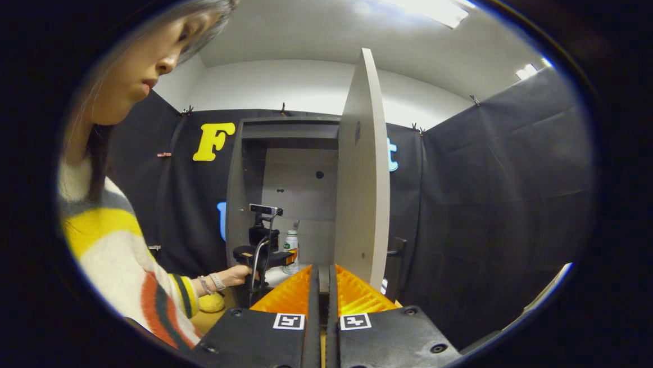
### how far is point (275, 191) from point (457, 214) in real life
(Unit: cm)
93.3

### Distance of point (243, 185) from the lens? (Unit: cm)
59.5

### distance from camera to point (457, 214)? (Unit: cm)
75.6

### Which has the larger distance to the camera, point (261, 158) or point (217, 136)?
point (217, 136)

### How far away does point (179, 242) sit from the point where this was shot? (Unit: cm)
77.2

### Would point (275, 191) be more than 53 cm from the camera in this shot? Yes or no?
Yes.

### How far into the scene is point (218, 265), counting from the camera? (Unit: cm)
80.6

